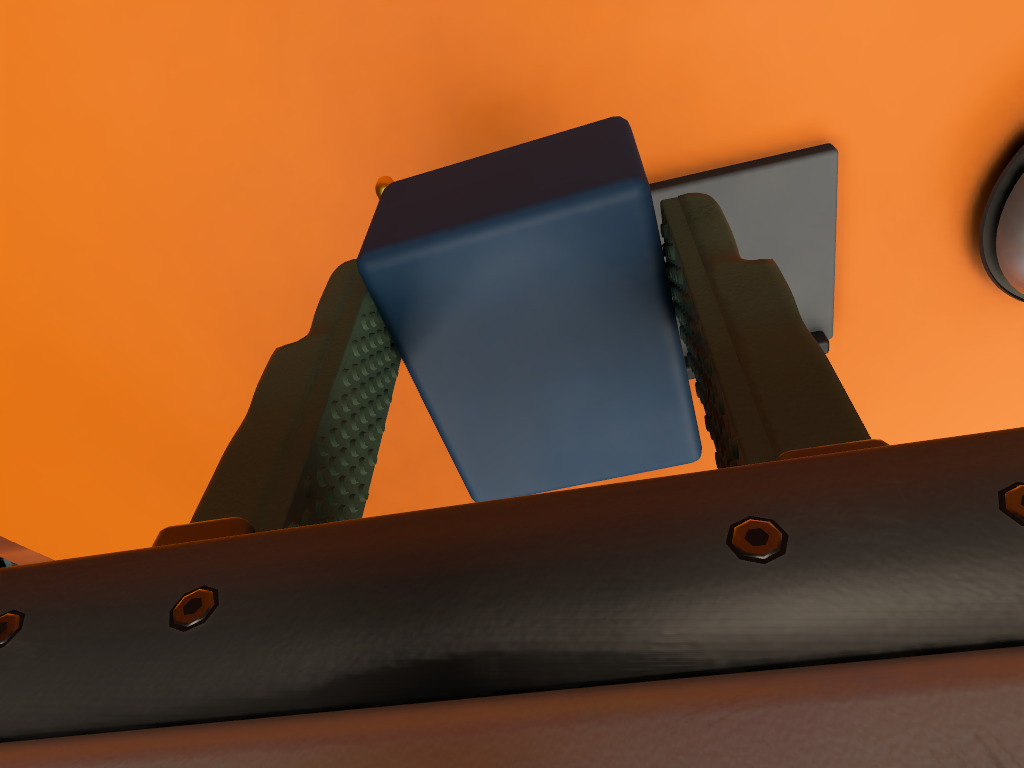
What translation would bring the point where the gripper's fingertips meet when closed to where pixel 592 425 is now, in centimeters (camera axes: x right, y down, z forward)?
(1.4, 3.3, 0.4)

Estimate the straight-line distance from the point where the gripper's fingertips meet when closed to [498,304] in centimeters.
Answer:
1.8

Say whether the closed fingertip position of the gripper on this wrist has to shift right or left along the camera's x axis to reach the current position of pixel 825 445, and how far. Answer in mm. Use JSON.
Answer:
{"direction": "right", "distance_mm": 32}

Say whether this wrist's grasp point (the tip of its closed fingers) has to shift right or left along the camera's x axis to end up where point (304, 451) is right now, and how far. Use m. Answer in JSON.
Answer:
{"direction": "left", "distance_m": 0.032}

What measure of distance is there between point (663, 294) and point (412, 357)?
0.165ft

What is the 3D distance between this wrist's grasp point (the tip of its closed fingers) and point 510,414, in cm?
3.0

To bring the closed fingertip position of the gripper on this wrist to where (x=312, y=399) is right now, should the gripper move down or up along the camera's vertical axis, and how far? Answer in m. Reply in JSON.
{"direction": "down", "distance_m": 0.026}

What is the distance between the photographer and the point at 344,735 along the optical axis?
0.173 feet

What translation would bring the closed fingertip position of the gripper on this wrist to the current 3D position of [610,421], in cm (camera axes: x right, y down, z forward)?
(1.8, 3.2, 0.3)

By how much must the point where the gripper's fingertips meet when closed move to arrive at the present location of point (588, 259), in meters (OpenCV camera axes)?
(0.011, 0.001, -0.021)

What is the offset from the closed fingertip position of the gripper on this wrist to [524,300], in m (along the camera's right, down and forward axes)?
(0.000, 0.008, -0.015)

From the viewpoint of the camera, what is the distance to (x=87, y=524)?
1.367 ft

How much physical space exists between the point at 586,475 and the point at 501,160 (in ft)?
0.233

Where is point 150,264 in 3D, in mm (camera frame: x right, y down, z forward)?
(-157, -52, 315)

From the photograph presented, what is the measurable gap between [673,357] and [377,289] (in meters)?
0.059

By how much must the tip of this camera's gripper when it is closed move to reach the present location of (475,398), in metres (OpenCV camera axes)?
(-0.010, 0.027, 0.000)

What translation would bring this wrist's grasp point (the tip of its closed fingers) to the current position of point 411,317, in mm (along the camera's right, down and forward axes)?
(-22, 11, -13)

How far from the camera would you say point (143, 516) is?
16.24 inches

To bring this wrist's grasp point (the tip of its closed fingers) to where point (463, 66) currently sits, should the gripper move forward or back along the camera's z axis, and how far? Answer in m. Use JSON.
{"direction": "forward", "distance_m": 0.114}

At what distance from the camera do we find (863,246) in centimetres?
30.8
